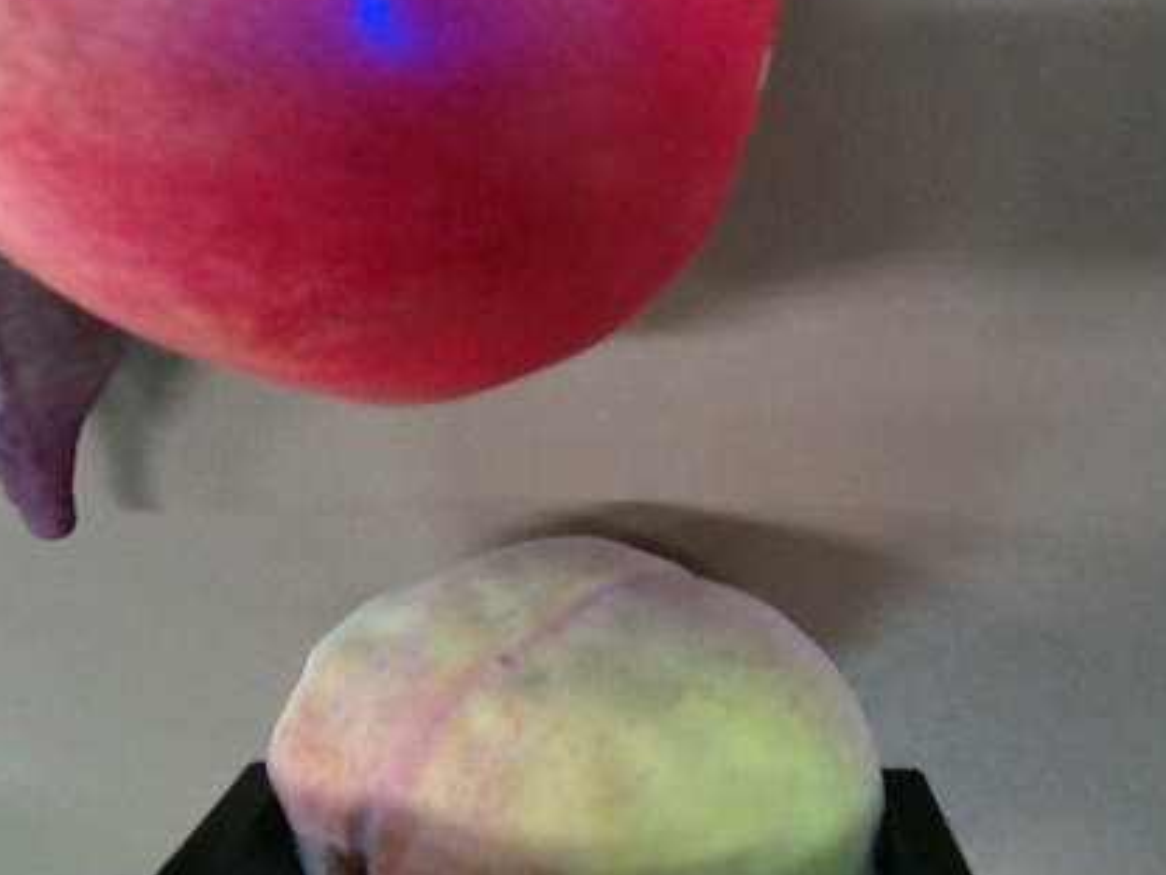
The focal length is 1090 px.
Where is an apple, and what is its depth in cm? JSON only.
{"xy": [337, 51], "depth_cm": 7.2}
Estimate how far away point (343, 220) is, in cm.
7.8
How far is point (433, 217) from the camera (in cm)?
8.0
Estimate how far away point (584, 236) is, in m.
0.088
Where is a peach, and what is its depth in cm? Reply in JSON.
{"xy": [581, 783], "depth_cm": 11.8}
